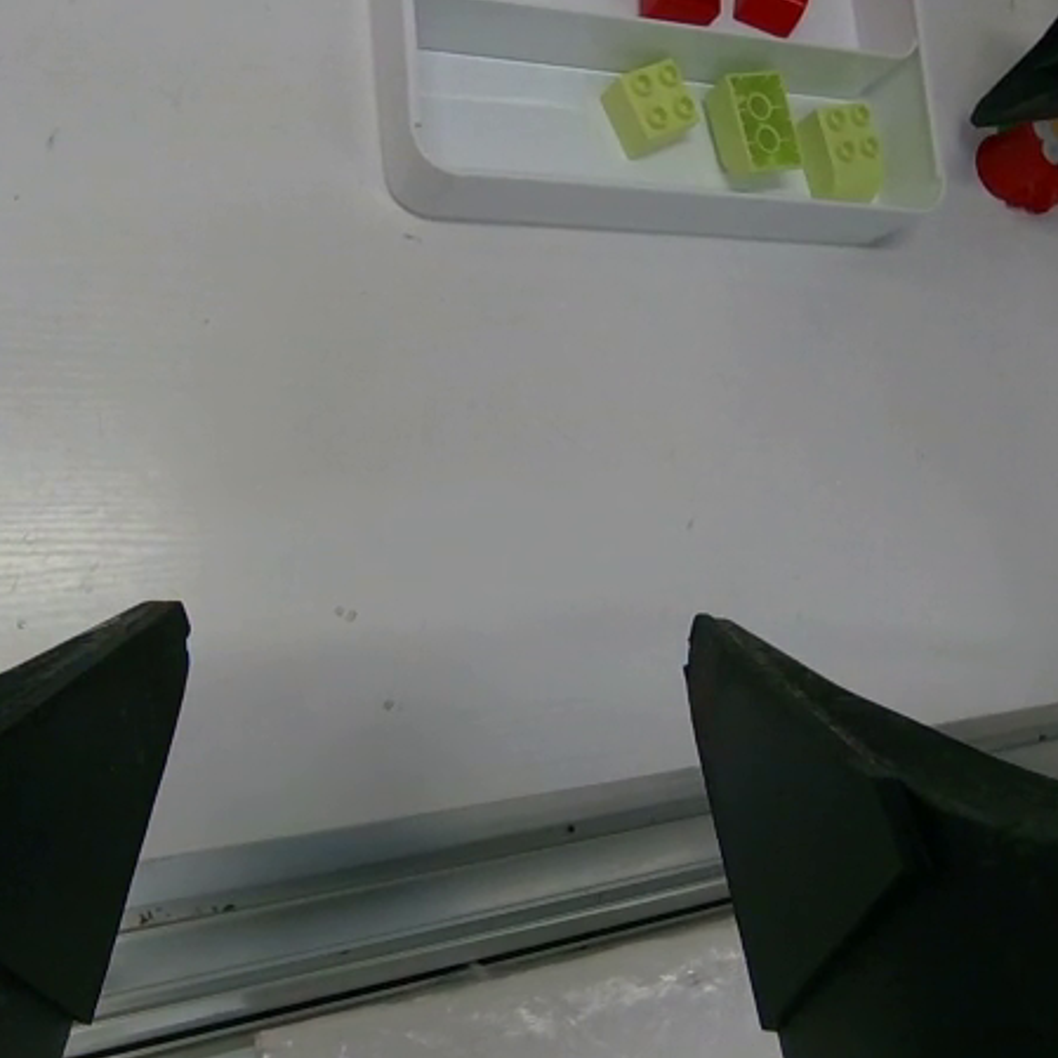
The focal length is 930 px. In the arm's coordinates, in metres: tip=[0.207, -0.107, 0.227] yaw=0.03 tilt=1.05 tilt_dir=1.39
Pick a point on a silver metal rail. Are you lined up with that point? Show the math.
Silver metal rail: at (493, 861)
Going straight down, the gripper lands at: (253, 639)
Error right in the image ≈ 0.105 m
Error up in the image ≈ -0.092 m
Image right, in the arm's axes = (cos(yaw), sin(yaw)) = (cos(0.03), sin(0.03)) = (1.000, 0.030)
Image up, in the arm's axes = (-sin(yaw), cos(yaw)) = (-0.030, 1.000)
Move = error right × image right + error up × image up = 0.105 × (1.000, 0.030) + (-0.092) × (-0.030, 1.000) = (0.108, -0.089) m
New position = tip + move = (0.207, -0.107) + (0.108, -0.089) = (0.315, -0.196) m
Distance to move = √(0.108² + (-0.089)²) = 0.140 m
Lined up (within 0.02 m)? 0.140 ≥ 0.02, so no
